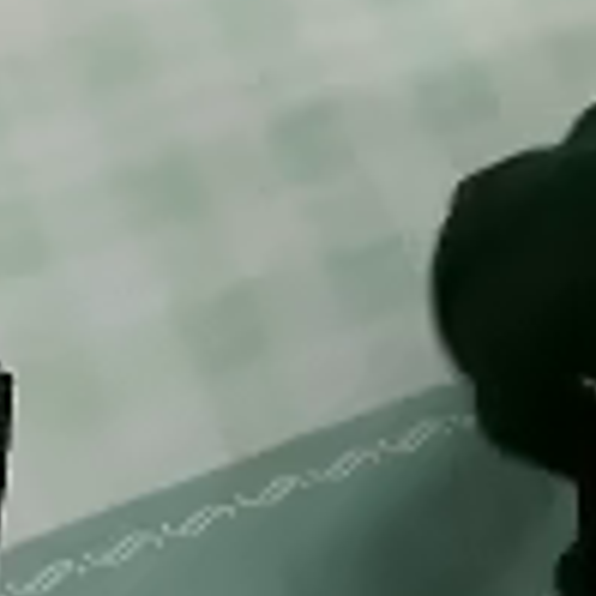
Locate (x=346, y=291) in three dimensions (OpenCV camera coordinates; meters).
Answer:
(0.022, -0.003, 0.658)

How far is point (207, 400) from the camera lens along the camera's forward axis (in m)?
0.636

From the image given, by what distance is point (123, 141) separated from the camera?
0.673 metres

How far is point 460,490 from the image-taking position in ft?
2.075

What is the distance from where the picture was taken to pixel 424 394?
64.5 cm

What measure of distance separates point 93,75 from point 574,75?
23.4cm

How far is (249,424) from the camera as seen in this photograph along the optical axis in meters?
0.634

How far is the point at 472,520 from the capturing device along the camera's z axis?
24.77 inches

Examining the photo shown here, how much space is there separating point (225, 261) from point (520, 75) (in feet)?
0.575

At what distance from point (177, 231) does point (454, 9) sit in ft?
0.600

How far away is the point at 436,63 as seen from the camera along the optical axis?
70.2 centimetres

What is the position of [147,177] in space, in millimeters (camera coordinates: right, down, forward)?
(-70, -56, 668)

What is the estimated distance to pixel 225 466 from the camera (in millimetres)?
627

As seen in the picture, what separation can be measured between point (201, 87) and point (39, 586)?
0.242 meters

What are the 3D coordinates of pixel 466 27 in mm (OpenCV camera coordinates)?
(84, -135, 711)

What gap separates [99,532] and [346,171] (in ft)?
0.658

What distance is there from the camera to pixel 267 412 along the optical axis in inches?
25.06

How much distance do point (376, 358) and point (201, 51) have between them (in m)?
0.173
